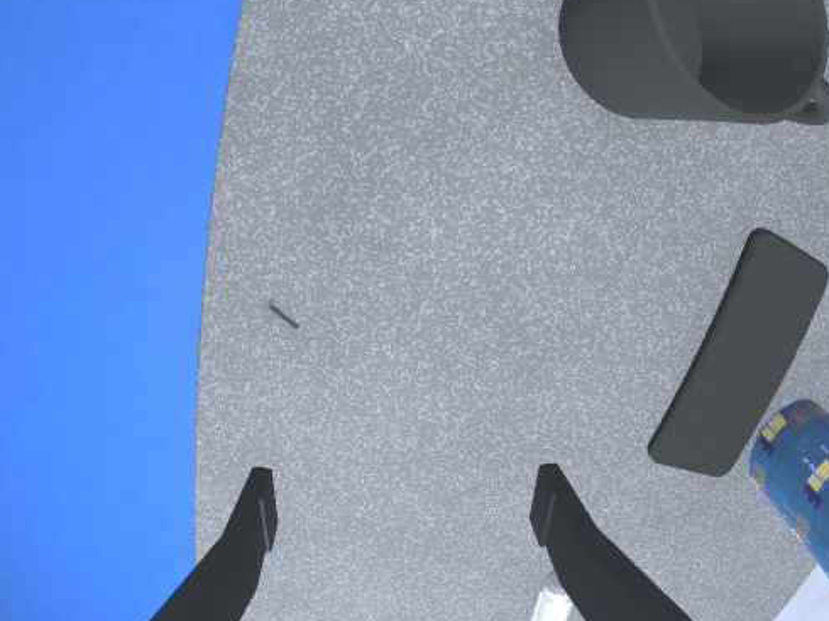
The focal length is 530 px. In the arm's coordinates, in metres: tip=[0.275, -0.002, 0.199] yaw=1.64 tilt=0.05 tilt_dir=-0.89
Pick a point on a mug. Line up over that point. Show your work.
Mug: pixel (713, 21)
Going straight down, the gripper lands at: (402, 345)
Gap right in the picture ~ 0.138 m
Gap up in the picture ~ 0.162 m
Picture right, in the arm's axes = (cos(yaw), sin(yaw)) = (cos(1.64), sin(1.64)) = (-0.069, 0.998)
Picture up, in the arm's axes = (-sin(yaw), cos(yaw)) = (-0.998, -0.069)
Move = gap right * picture right + gap up * picture up = 0.138 * (-0.069, 0.998) + 0.162 * (-0.998, -0.069) = (-0.171, 0.127) m
Target = tip + move = (0.275, -0.002) + (-0.171, 0.127) = (0.104, 0.125) m
Length of the move = sqrt((-0.171)**2 + 0.127**2) = 0.213 m
Lined up to begin with (within 0.02 m)? 0.213 >= 0.02, so no
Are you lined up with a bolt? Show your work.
Bolt: pixel (279, 313)
Going straight down, the gripper lands at: (402, 345)
Gap right in the picture ~ -0.058 m
Gap up in the picture ~ 0.017 m
Picture right, in the arm's axes = (cos(yaw), sin(yaw)) = (cos(1.64), sin(1.64)) = (-0.069, 0.998)
Picture up, in the arm's axes = (-sin(yaw), cos(yaw)) = (-0.998, -0.069)
Move = gap right * picture right + gap up * picture up = -0.058 * (-0.069, 0.998) + 0.017 * (-0.998, -0.069) = (-0.013, -0.059) m
Target = tip + move = (0.275, -0.002) + (-0.013, -0.059) = (0.262, -0.061) m
Length of the move = sqrt((-0.013)**2 + (-0.059)**2) = 0.060 m
Lined up (within 0.02 m)? 0.060 >= 0.02, so no
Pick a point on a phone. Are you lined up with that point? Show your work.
Phone: pixel (741, 356)
Going straight down, the gripper lands at: (402, 345)
Gap right in the picture ~ 0.185 m
Gap up in the picture ~ -0.002 m
Picture right, in the arm's axes = (cos(yaw), sin(yaw)) = (cos(1.64), sin(1.64)) = (-0.069, 0.998)
Picture up, in the arm's axes = (-sin(yaw), cos(yaw)) = (-0.998, -0.069)
Move = gap right * picture right + gap up * picture up = 0.185 * (-0.069, 0.998) + (-0.002) * (-0.998, -0.069) = (-0.011, 0.185) m
Target = tip + move = (0.275, -0.002) + (-0.011, 0.185) = (0.264, 0.183) m
Length of the move = sqrt((-0.011)**2 + 0.185**2) = 0.185 m
Lined up (within 0.02 m)? 0.185 >= 0.02, so no
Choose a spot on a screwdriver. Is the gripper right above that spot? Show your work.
Screwdriver: pixel (549, 613)
Going straight down, the gripper lands at: (402, 345)
Gap right in the picture ~ 0.099 m
Gap up in the picture ~ -0.176 m
Picture right, in the arm's axes = (cos(yaw), sin(yaw)) = (cos(1.64), sin(1.64)) = (-0.069, 0.998)
Picture up, in the arm's axes = (-sin(yaw), cos(yaw)) = (-0.998, -0.069)
Move = gap right * picture right + gap up * picture up = 0.099 * (-0.069, 0.998) + (-0.176) * (-0.998, -0.069) = (0.169, 0.111) m
Target = tip + move = (0.275, -0.002) + (0.169, 0.111) = (0.444, 0.109) m
Length of the move = sqrt(0.169**2 + 0.111**2) = 0.202 m
Lined up (within 0.02 m)? 0.202 >= 0.02, so no
